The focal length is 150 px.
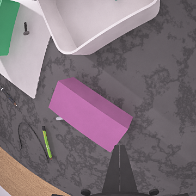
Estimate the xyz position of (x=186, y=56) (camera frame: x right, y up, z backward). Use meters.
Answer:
(0.134, 0.065, -0.188)

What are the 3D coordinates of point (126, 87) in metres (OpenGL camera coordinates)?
(0.047, 0.018, -0.238)

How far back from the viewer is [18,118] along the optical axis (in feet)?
1.24

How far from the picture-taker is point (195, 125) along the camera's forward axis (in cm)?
20.6

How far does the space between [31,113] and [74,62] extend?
185 mm

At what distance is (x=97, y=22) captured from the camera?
22.5 cm

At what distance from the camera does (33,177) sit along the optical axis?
2.16 meters

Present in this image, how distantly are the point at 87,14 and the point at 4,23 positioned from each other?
22.2cm

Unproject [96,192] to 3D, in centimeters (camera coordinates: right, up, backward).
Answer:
(-1.3, -25.4, -34.0)

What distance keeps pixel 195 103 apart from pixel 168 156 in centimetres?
11.6

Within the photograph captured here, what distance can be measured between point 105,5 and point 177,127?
9.65 inches

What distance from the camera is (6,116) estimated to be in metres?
0.40

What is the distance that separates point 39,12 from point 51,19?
0.318 ft

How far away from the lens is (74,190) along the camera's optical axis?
1.228 feet

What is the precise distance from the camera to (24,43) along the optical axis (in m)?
0.30

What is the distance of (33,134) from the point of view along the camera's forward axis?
1.201 feet

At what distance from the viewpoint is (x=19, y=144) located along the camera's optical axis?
0.41 metres
